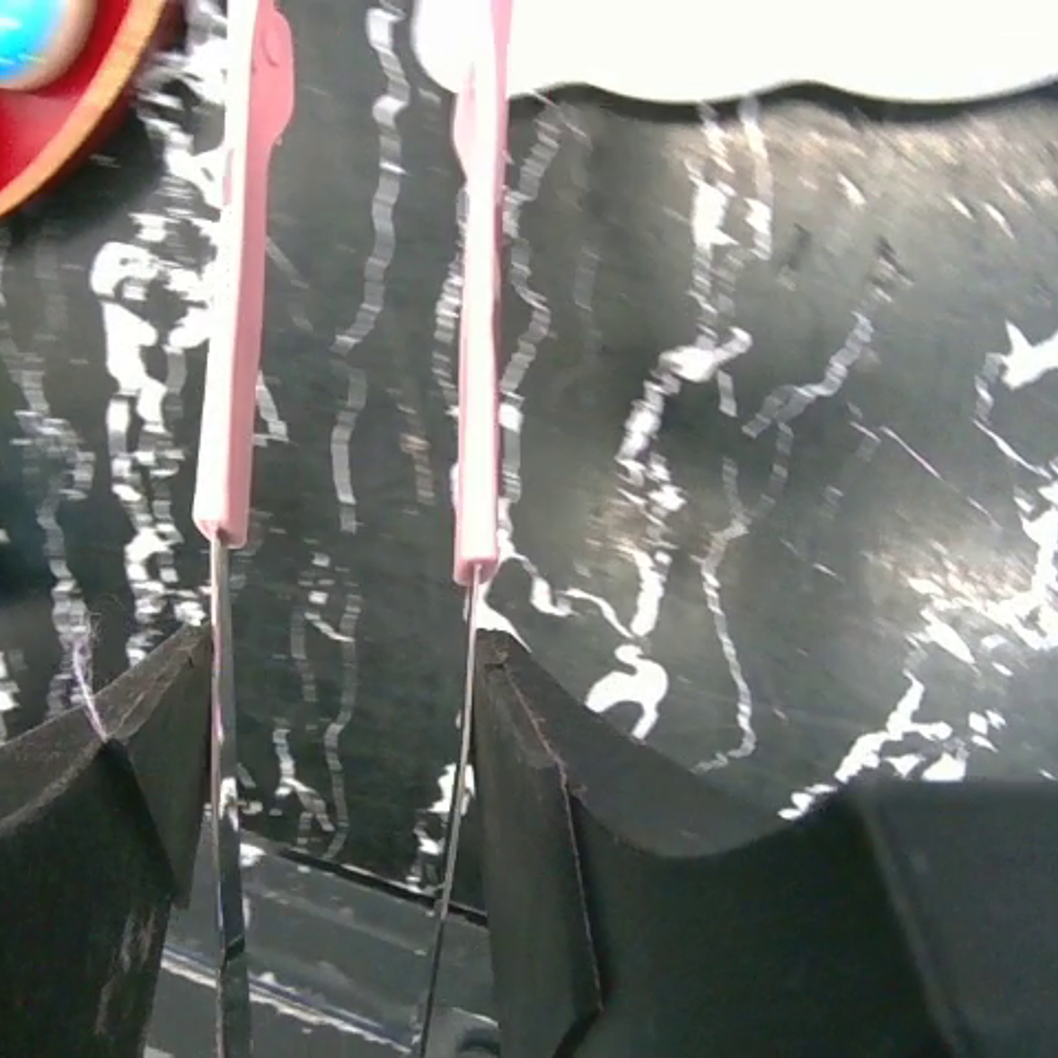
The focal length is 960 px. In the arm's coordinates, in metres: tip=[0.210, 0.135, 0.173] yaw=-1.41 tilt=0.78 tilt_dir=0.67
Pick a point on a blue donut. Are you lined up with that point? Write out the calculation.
Blue donut: pixel (1, 42)
Spot straight below the gripper: (580, 497)
Offset right in the picture ≈ -0.179 m
Offset up in the picture ≈ 0.138 m
Picture right, in the arm's axes = (cos(yaw), sin(yaw)) = (cos(-1.41), sin(-1.41)) = (0.160, -0.987)
Picture up, in the arm's axes = (-sin(yaw), cos(yaw)) = (0.987, 0.160)
Move = offset right · picture right + offset up · picture up = -0.179 · (0.160, -0.987) + 0.138 · (0.987, 0.160) = (0.108, 0.199) m
New position = tip + move = (0.210, 0.135) + (0.108, 0.199) = (0.318, 0.334) m
Length of the move = √(0.108² + 0.199²) = 0.226 m
Lined up (within 0.02 m)? 0.226 ≥ 0.02, so no
